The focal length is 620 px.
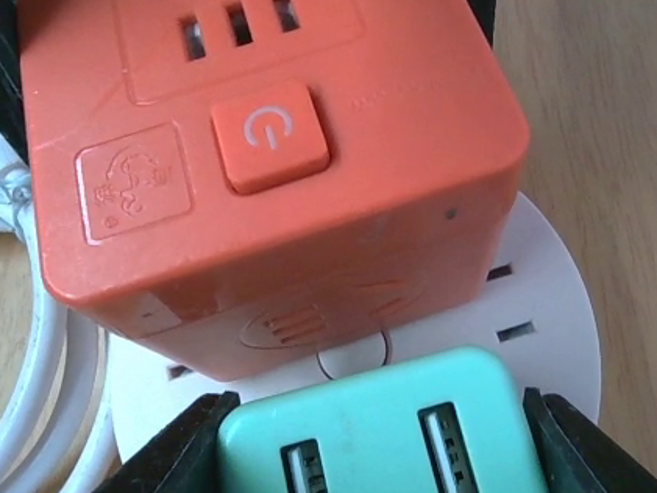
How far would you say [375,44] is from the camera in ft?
0.25

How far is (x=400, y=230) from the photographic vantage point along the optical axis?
75 mm

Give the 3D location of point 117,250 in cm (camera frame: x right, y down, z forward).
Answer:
(-2.3, 0.0, 7.1)

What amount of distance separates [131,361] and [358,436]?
0.231 ft

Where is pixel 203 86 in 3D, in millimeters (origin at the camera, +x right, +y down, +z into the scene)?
(-15, -20, 76)

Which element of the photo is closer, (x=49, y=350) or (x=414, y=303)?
(x=414, y=303)

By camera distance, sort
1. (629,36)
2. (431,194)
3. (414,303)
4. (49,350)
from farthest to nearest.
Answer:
(629,36)
(49,350)
(414,303)
(431,194)

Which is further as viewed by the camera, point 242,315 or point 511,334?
point 511,334

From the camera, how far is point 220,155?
2.86 inches

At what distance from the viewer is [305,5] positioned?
0.08 meters

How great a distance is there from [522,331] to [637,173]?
6.9 centimetres

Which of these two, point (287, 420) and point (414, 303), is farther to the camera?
point (414, 303)

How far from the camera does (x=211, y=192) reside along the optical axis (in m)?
0.07

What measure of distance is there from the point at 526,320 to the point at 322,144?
0.07 m

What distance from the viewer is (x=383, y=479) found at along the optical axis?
3.00 inches

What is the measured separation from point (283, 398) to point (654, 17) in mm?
164

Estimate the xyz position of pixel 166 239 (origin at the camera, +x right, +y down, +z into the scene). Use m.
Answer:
(-0.018, -0.001, 0.070)

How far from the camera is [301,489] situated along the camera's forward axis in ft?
0.26

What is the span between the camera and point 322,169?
0.07 m

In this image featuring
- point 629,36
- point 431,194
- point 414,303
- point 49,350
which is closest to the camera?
point 431,194

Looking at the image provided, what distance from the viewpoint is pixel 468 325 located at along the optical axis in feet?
0.40
